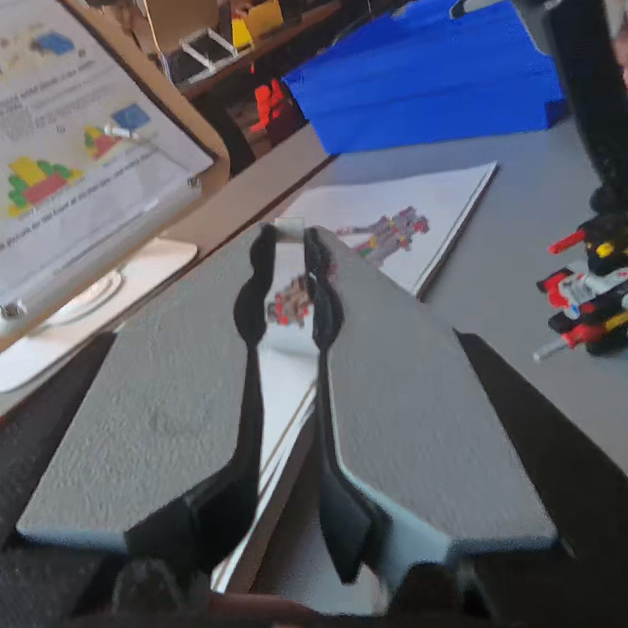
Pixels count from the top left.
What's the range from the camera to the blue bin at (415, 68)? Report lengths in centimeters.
48.4 centimeters.
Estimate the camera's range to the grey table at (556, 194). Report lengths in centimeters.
36.9 centimeters.
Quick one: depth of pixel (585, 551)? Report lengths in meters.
0.066 meters.
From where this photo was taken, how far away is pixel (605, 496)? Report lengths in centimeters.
7.2 centimeters.
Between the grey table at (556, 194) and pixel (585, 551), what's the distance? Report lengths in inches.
13.7 inches.
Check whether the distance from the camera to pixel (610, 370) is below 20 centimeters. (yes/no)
No.
